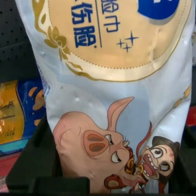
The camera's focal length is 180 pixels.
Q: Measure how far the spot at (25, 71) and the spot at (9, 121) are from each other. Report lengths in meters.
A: Close to 0.202 m.
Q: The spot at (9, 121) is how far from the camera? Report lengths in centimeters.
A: Looks like 33.0 cm.
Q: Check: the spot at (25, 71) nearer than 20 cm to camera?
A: no
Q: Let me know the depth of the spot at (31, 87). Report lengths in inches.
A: Close to 14.7 in.
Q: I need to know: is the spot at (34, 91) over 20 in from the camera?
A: no
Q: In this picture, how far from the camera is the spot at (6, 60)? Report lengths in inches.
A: It's roughly 20.8 in from the lens.
